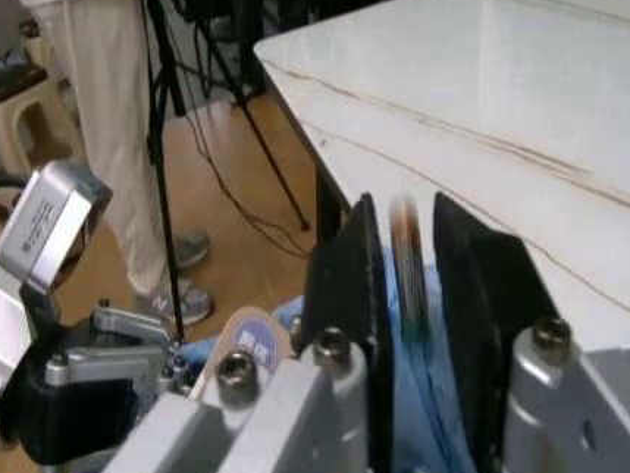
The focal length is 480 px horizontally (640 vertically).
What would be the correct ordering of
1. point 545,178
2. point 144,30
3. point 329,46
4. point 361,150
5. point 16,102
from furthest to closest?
1. point 16,102
2. point 144,30
3. point 329,46
4. point 361,150
5. point 545,178

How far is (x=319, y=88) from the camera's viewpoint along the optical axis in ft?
2.031

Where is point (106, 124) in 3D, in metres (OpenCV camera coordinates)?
(-0.549, -0.224, 1.302)

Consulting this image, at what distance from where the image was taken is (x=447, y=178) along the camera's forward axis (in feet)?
1.368

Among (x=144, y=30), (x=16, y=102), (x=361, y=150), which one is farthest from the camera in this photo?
(x=16, y=102)

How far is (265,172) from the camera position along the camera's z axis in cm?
220.3

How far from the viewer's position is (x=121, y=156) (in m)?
1.342

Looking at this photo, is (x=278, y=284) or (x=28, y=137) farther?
(x=28, y=137)

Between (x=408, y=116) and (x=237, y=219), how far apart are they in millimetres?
1528

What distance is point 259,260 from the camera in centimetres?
177.1

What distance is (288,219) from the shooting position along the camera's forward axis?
192.2 centimetres

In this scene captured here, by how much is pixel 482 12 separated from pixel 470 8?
3.0 centimetres

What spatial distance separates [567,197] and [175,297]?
4.281 feet

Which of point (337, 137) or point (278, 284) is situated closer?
point (337, 137)

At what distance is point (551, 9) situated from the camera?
0.666 meters

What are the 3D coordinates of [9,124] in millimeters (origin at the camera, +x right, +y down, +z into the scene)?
(-1326, -368, 2172)

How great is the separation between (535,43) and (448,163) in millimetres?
265

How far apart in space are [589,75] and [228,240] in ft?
5.059

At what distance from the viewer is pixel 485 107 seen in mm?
493

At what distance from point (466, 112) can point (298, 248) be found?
130.0cm

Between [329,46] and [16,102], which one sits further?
[16,102]

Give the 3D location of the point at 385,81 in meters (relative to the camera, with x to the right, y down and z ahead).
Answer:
(0.089, -0.146, 0.592)

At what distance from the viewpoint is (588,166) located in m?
0.384
